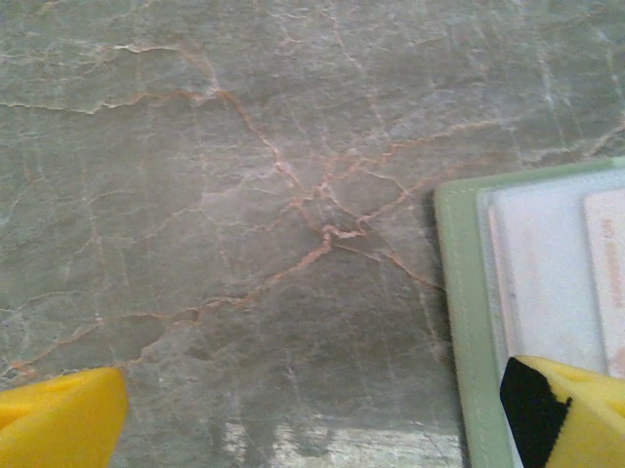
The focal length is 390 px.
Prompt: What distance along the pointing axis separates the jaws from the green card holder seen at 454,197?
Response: 5.4 centimetres or so.

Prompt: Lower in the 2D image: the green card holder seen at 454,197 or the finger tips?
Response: The finger tips are lower in the 2D image.

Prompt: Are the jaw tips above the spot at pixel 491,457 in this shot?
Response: Yes.

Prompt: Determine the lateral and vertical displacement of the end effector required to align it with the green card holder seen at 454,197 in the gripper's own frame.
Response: Shift it 4.8 centimetres right and 2.7 centimetres up.

